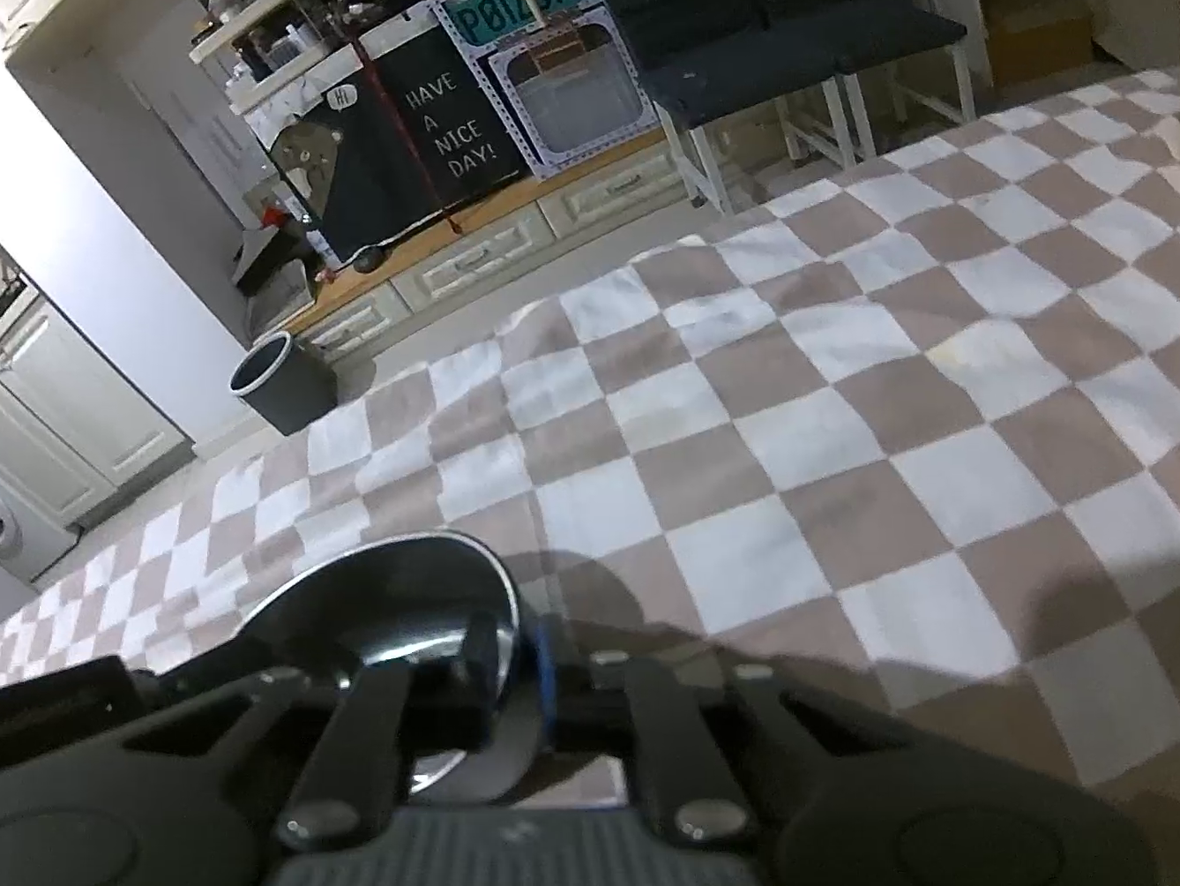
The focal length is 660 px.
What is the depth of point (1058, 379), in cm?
18.3
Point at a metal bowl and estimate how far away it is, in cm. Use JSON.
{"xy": [402, 597], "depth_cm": 20.9}
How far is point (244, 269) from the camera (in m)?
1.976
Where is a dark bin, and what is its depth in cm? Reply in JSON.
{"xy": [289, 386], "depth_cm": 183.0}
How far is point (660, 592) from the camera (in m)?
0.221
